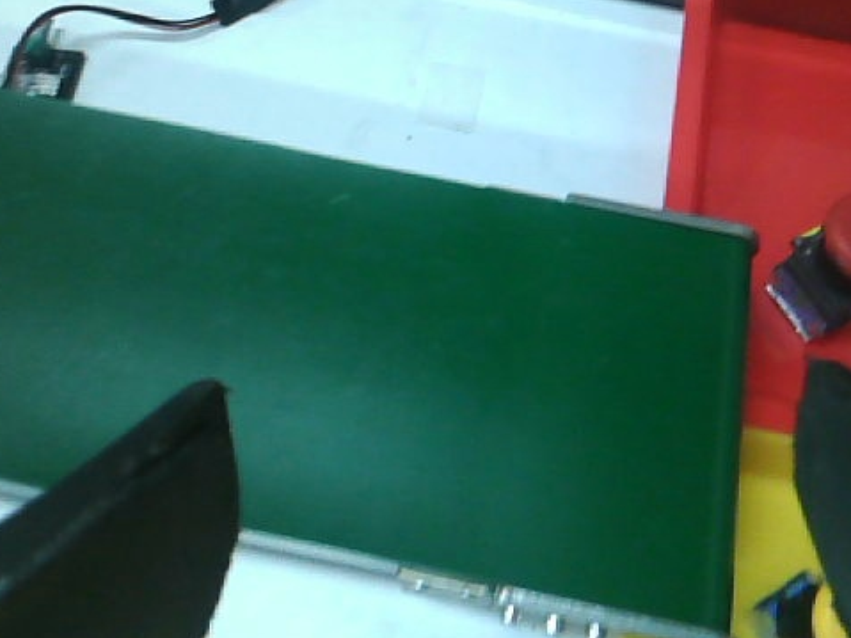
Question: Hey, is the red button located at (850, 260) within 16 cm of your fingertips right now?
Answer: No

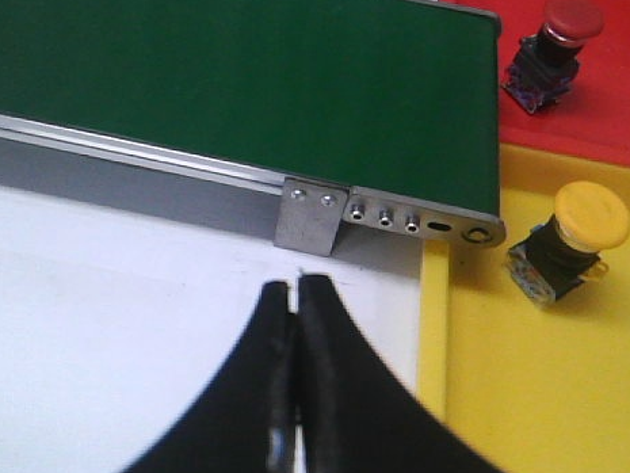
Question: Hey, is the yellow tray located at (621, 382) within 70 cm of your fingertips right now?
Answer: Yes

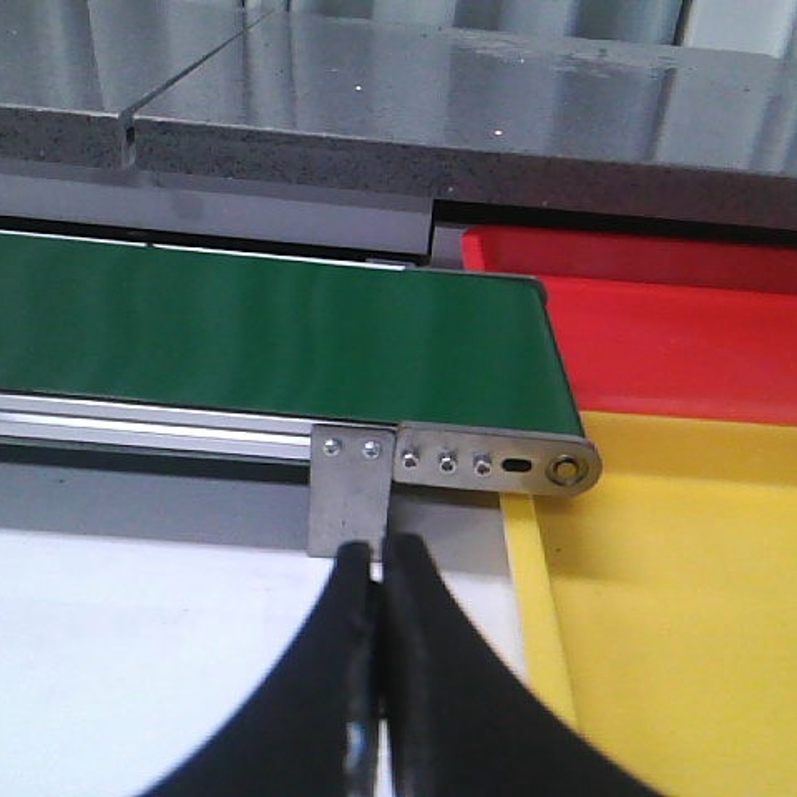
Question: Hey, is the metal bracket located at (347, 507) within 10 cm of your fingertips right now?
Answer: No

